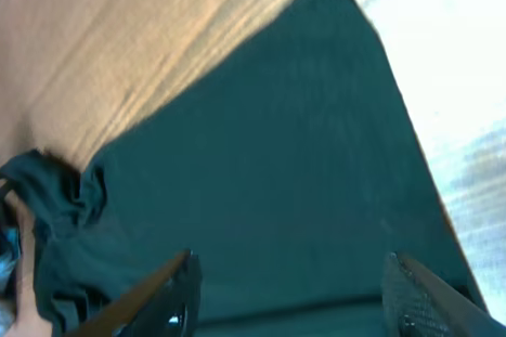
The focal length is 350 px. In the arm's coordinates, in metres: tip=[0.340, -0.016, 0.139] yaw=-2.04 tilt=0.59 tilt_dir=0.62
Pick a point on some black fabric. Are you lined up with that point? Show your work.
Black fabric: at (268, 176)
Where the gripper would land: (411, 162)
Error right in the image ~ -0.110 m
Error up in the image ~ -0.026 m
Image right, in the arm's axes = (cos(yaw), sin(yaw)) = (cos(-2.04), sin(-2.04)) = (-0.452, -0.892)
Image up, in the arm's axes = (-sin(yaw), cos(yaw)) = (0.892, -0.452)
Move = error right * image right + error up * image up = -0.110 * (-0.452, -0.892) + (-0.026) * (0.892, -0.452) = (0.027, 0.110) m
Goal = tip + move = (0.340, -0.016) + (0.027, 0.110) = (0.367, 0.094) m
Length of the move = sqrt(0.027**2 + 0.110**2) = 0.113 m
Lined up (within 0.02 m)? 0.113 >= 0.02, so no
